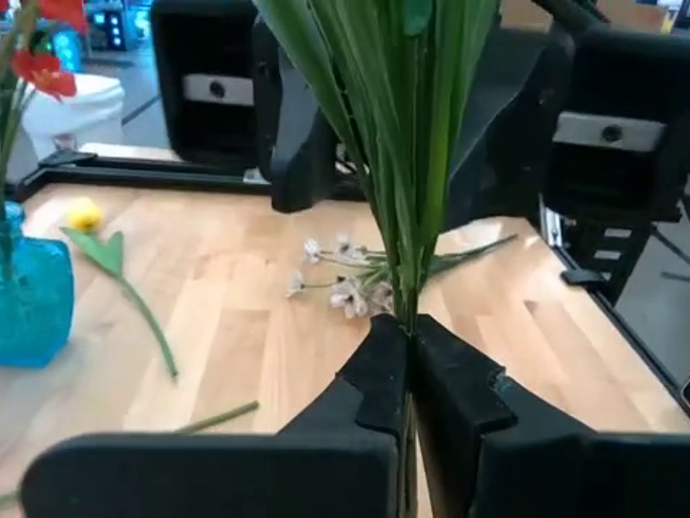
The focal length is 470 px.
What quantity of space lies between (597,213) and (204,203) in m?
0.603

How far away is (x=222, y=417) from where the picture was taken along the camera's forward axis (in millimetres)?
356

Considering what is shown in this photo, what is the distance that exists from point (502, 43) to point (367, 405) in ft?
0.372

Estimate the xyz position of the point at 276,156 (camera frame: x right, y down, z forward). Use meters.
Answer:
(-0.015, -0.023, 0.106)

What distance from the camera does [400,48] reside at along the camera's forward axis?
8.3 centimetres

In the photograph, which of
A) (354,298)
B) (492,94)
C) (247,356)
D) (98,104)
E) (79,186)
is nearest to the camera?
(492,94)

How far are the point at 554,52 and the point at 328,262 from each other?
0.447 m

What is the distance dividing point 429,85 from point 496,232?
0.639 metres

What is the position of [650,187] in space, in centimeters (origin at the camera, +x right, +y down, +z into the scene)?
(10.4, -2.4, 15.4)

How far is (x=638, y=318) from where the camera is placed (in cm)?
203.6

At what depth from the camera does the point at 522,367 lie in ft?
1.418

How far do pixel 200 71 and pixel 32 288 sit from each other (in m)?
0.277

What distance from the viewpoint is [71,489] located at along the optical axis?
0.119 ft

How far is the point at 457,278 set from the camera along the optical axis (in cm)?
56.6

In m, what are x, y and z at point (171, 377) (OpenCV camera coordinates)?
(-0.143, 0.098, 0.388)

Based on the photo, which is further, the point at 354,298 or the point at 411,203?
the point at 354,298

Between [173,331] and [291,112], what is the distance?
1.200ft

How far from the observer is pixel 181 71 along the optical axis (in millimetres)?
170

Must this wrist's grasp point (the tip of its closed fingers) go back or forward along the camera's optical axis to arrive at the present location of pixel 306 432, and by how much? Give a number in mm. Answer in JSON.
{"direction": "back", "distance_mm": 50}

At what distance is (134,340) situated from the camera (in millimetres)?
424

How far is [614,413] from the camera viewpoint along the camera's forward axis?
389 millimetres

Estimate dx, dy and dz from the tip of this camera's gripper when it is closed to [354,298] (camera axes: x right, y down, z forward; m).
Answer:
(-0.004, 0.021, 0.382)

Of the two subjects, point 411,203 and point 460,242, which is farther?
point 460,242

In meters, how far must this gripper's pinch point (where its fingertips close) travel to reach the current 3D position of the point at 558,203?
0.090

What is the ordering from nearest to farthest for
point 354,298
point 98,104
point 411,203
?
point 411,203, point 354,298, point 98,104

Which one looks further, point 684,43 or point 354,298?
point 354,298

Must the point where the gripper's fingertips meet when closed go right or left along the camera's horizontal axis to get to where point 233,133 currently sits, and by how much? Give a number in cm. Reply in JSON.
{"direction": "left", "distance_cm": 5.8}
